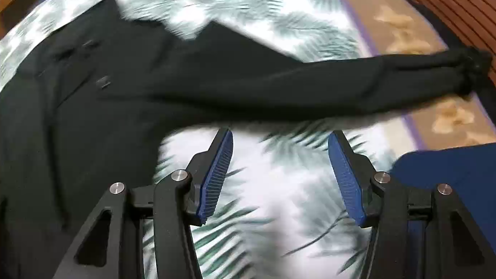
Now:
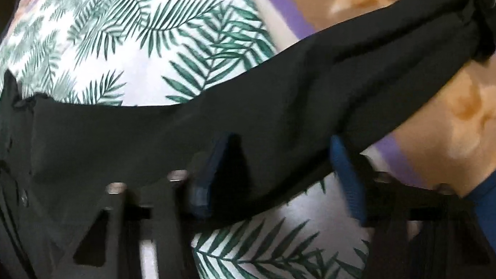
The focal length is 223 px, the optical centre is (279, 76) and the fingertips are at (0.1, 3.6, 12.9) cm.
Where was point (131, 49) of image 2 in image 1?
[260, 28]
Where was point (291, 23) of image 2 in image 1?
[370, 49]
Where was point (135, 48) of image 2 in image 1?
[264, 29]
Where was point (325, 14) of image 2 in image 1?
[385, 51]
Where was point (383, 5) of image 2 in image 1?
[416, 54]
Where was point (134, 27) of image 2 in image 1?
[263, 17]
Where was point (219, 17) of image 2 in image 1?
[328, 33]
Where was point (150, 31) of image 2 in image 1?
[277, 24]
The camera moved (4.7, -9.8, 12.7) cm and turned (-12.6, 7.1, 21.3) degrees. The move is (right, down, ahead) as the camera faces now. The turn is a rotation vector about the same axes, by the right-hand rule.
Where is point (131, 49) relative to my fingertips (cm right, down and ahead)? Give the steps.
Match in image 1: (260, 28)
Lens distortion: too large to triangulate
Estimated depth: about 19.2 cm
Right of the camera: about -15.4 cm
Down from the camera: about -2.8 cm
Offset = (right, down, depth) - fingertips = (-15.4, -2.8, 19.2) - (0.1, 3.6, 12.9) = (-15.5, -6.4, 6.3) cm
Between the fingers? no
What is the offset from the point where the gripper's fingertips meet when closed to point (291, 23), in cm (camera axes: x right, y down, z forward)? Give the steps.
Match in image 1: (370, 49)
Lens distortion: too large to triangulate
Estimated depth: about 16.3 cm
Right of the camera = (x - centre x) * depth / focal length = (291 - 279) * 16.3 / 223 = 0.9 cm
Down from the camera = (y - centre y) * depth / focal length = (23 - 76) * 16.3 / 223 = -3.9 cm
Offset = (right, down, depth) - fingertips = (0.9, -3.9, 16.3) - (0.1, 3.6, 12.9) = (0.8, -7.5, 3.4) cm
Between the fingers? no
